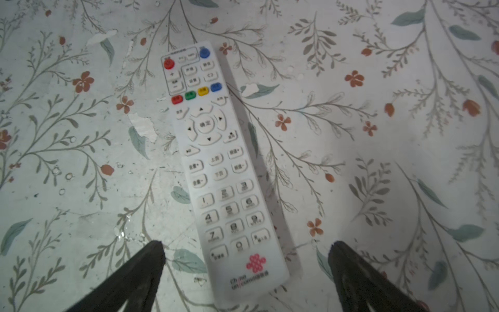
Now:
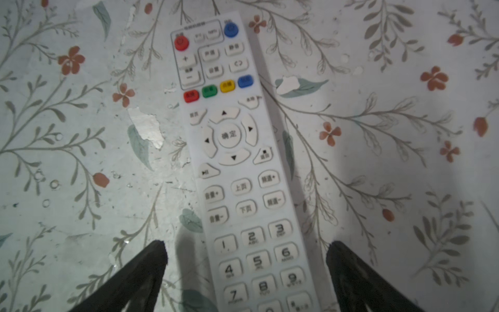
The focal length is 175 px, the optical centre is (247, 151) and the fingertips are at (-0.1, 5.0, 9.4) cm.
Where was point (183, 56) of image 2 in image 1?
[170, 73]
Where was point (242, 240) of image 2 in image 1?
[218, 196]
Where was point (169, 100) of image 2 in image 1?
[161, 106]
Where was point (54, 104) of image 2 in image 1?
[69, 115]
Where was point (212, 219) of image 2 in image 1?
[195, 183]
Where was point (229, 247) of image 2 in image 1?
[208, 201]
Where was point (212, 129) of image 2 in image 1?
[193, 121]
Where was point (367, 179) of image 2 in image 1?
[312, 152]
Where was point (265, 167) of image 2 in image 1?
[232, 144]
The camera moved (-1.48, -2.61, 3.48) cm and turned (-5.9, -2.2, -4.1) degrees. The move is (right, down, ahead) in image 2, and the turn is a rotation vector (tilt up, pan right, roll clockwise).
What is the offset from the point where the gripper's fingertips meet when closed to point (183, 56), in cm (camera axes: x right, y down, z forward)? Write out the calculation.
Same point in image 1: (170, 73)
Lens distortion: small, but non-square pixels can throw off triangulation
Estimated depth ≈ 10.4 cm
Right of the camera ≈ -3.8 cm
Down from the camera ≈ -5.3 cm
From the fingertips = (right, down, depth) − fingertips = (-3.8, -5.3, 10.4) − (-0.1, 5.0, 9.4) = (-3.7, -10.3, 1.0) cm
Between the fingers? no
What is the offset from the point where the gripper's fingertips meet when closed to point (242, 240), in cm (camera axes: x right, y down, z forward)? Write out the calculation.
Same point in image 1: (218, 196)
Lens distortion: small
Without the rotation = (218, 196) rotated by (5.9, 2.2, 4.1) degrees = (223, 175)
Shift in y = 175 − 240 = -65 px
Pixels from centre = 175 − 151 = 24 px
Depth = (focal length × move down − pixels from centre × move ahead) ÷ shift = (175 × (-2.61) − 24 × 3.48) ÷ (-65) = (-456.75 − 83.52) ÷ (-65) = -540.27 ÷ (-65) = 8.3 cm
Right of the camera ≈ -0.2 cm
Down from the camera ≈ 4.0 cm
From the fingertips = (right, down, depth) − fingertips = (-0.2, 4.0, 8.3) − (-0.1, 5.0, 9.4) = (-0.1, -1.0, -1.1) cm
Between the fingers? maybe
